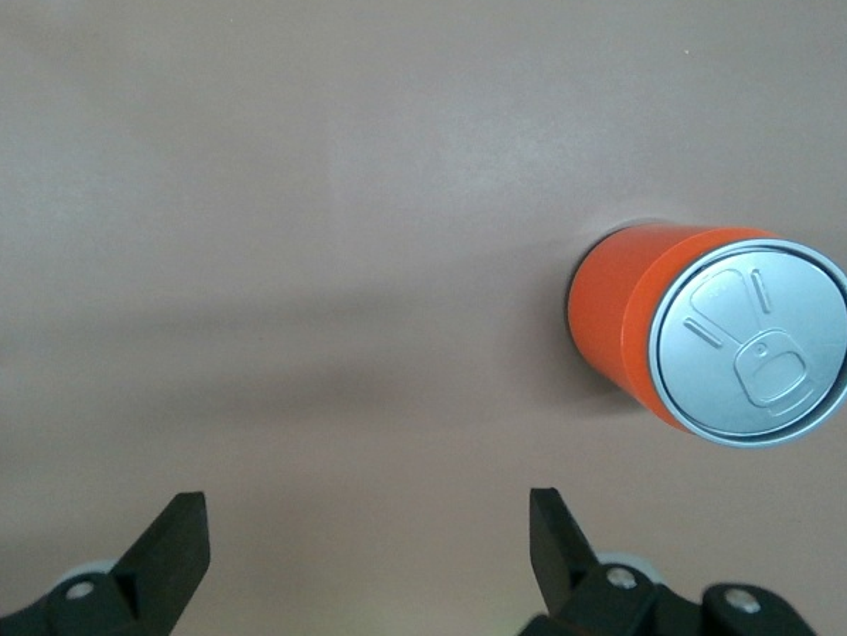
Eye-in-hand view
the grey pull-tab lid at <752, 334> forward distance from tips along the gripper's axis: 25 cm
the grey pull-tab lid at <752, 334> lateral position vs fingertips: right 28 cm
